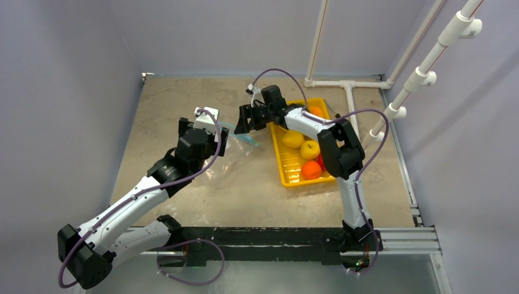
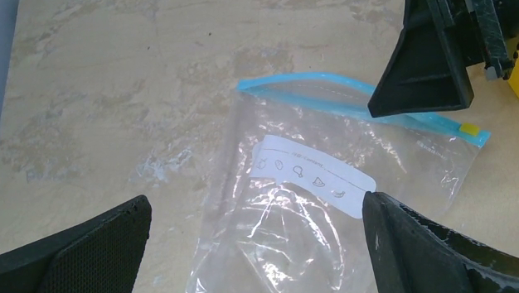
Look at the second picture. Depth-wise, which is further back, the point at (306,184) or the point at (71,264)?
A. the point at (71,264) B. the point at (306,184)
B. the point at (306,184)

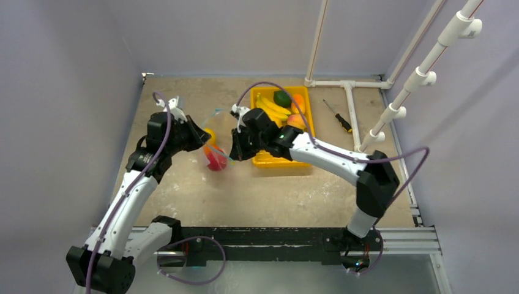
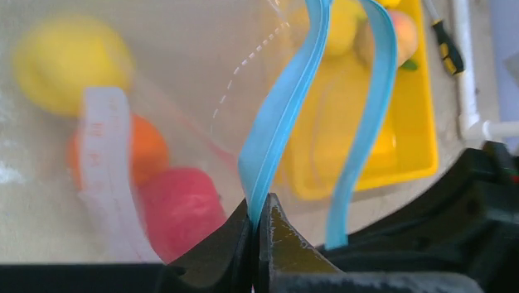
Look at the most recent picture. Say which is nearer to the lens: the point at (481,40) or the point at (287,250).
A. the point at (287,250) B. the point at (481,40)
A. the point at (287,250)

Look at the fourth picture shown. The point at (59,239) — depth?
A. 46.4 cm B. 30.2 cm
B. 30.2 cm

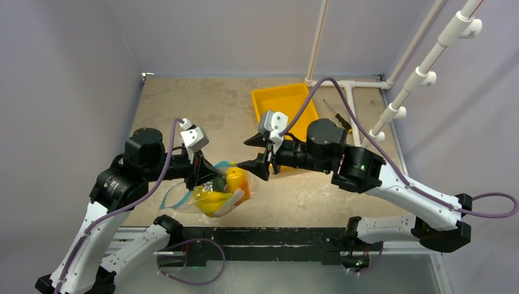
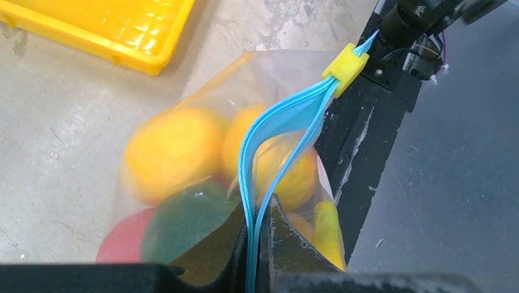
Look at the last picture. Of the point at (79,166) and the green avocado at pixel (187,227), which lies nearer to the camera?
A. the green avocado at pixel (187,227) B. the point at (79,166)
A. the green avocado at pixel (187,227)

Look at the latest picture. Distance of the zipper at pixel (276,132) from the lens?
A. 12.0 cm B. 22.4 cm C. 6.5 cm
A. 12.0 cm

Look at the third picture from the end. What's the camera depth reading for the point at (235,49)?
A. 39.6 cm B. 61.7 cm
A. 39.6 cm

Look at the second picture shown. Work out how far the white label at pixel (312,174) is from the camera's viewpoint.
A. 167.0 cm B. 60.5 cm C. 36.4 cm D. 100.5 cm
C. 36.4 cm

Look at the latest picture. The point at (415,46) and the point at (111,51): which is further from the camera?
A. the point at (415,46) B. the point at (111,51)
A. the point at (415,46)

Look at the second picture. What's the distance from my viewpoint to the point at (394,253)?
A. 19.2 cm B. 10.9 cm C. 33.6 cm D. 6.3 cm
B. 10.9 cm

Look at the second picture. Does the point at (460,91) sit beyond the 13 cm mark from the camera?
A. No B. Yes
B. Yes

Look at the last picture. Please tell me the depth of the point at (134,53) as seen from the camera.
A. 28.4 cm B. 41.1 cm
B. 41.1 cm

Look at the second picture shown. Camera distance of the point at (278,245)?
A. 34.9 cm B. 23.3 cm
A. 34.9 cm

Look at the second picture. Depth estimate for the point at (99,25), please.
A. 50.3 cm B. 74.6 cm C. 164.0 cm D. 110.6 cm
A. 50.3 cm

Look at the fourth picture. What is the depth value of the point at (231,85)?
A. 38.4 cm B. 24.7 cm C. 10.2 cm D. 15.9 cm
A. 38.4 cm

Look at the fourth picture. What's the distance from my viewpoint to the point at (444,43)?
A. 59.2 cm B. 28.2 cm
A. 59.2 cm

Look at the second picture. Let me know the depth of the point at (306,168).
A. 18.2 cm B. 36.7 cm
B. 36.7 cm

